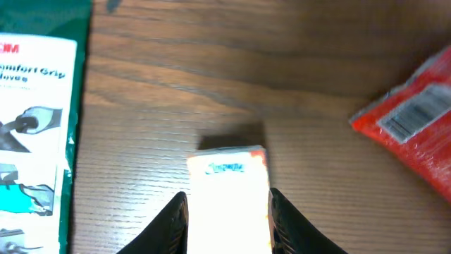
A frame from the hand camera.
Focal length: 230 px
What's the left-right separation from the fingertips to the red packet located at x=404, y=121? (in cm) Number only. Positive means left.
-12.5

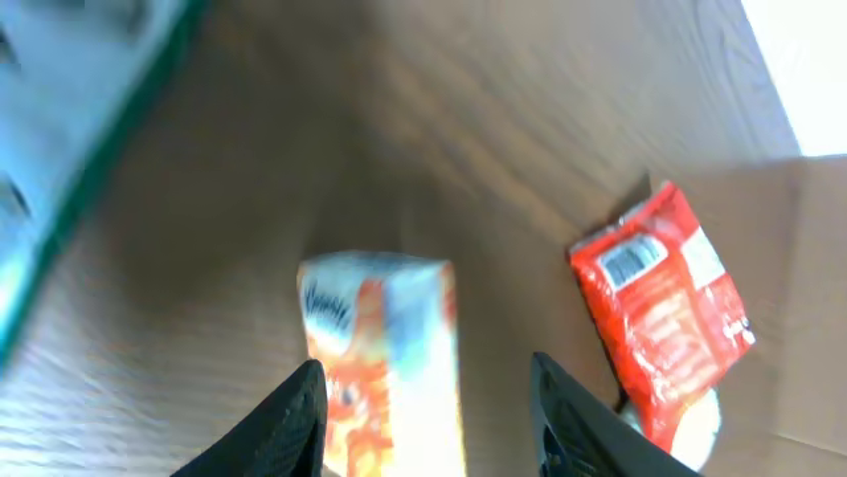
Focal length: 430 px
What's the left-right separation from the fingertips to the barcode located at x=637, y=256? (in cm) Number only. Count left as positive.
-12.9

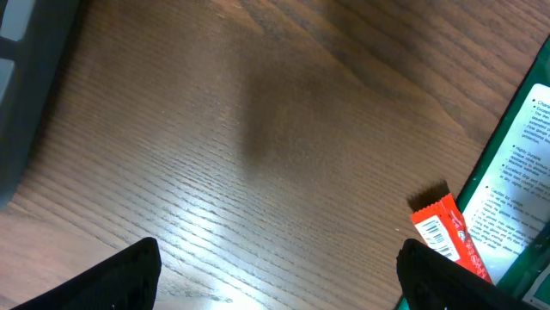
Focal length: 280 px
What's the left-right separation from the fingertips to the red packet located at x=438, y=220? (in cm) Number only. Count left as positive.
-11.0

